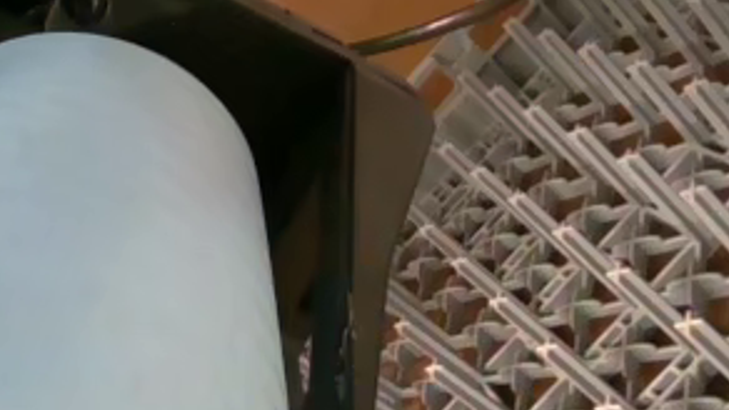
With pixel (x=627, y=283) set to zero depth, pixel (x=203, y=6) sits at -35.0 centimeters.
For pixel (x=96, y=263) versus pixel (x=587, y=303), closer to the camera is pixel (x=96, y=263).
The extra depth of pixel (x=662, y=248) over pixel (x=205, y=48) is 36.6 centimeters.
